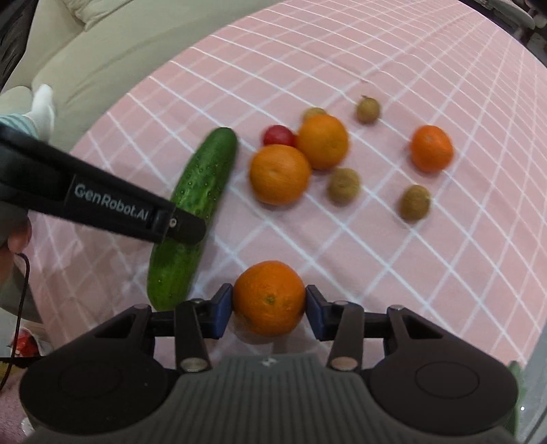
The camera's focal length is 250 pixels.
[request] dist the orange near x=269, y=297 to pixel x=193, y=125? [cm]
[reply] around 20 cm
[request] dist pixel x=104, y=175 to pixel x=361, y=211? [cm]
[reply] around 18 cm
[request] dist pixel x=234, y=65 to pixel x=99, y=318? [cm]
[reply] around 32 cm
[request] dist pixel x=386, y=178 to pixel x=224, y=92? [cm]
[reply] around 19 cm
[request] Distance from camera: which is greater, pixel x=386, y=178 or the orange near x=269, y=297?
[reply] pixel x=386, y=178
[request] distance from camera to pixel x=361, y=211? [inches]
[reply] around 8 in
